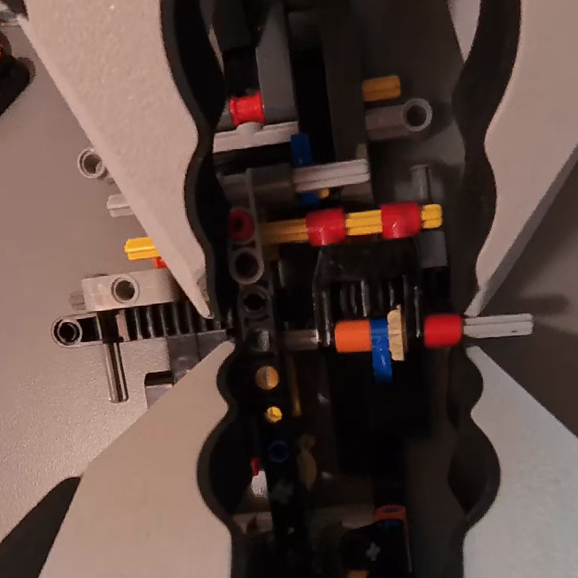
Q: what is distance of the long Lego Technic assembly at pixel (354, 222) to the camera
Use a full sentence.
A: The depth of the long Lego Technic assembly at pixel (354, 222) is 0.133 meters.
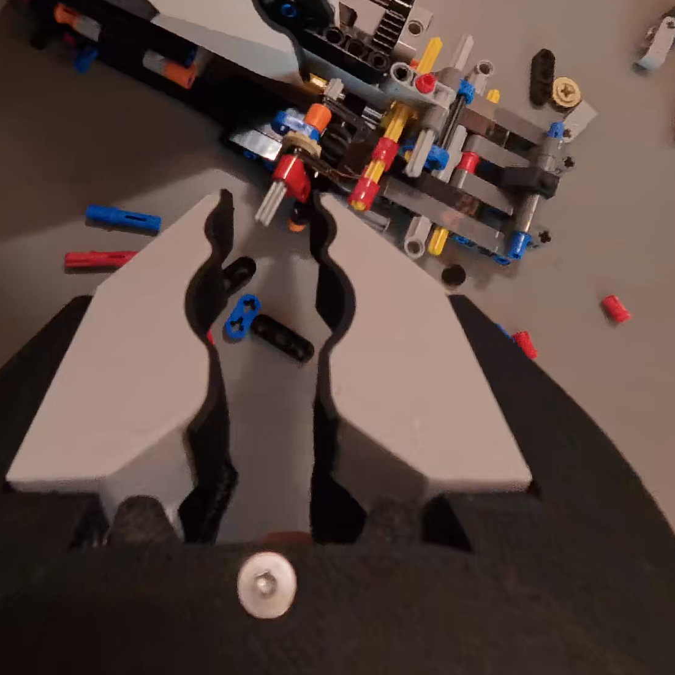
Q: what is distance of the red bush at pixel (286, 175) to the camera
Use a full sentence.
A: The depth of the red bush at pixel (286, 175) is 0.137 meters.
